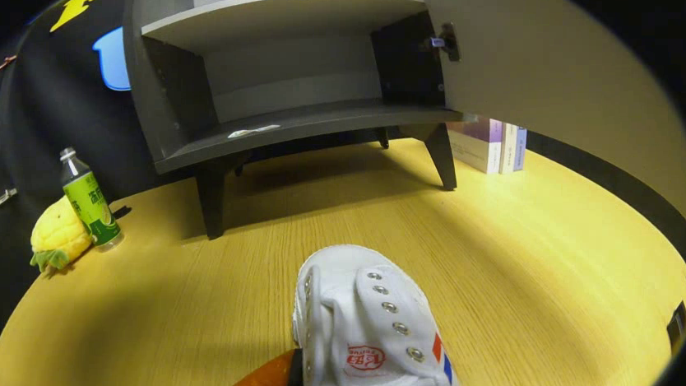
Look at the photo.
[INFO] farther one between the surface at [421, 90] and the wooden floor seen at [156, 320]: the surface at [421, 90]
